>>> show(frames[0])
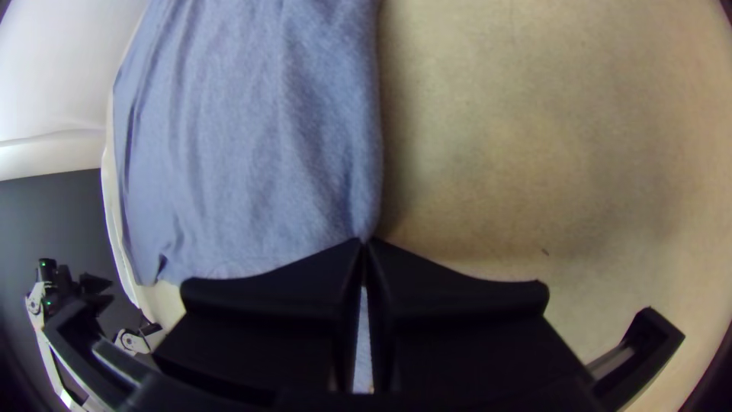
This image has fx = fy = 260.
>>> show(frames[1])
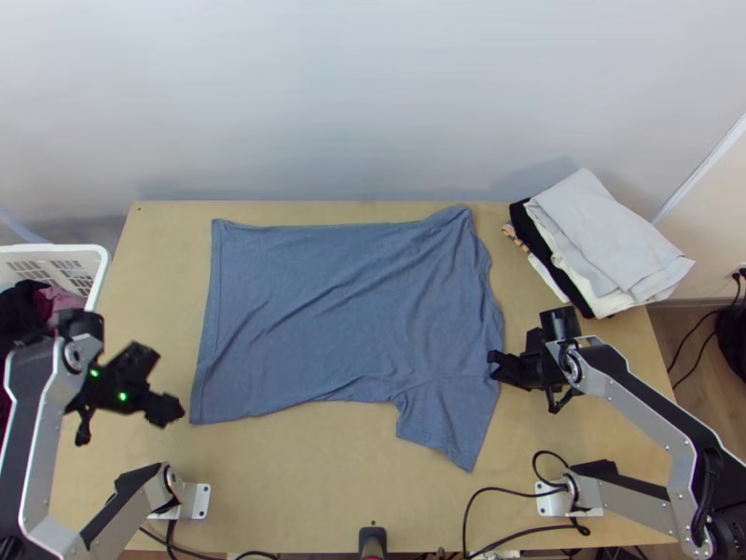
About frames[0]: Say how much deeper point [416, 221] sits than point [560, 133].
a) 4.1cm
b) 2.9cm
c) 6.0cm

b

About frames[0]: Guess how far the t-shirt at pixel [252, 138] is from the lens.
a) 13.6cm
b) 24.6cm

a

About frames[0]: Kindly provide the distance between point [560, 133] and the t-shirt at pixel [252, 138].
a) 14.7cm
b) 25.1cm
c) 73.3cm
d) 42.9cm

a

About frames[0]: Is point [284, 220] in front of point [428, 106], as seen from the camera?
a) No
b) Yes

a

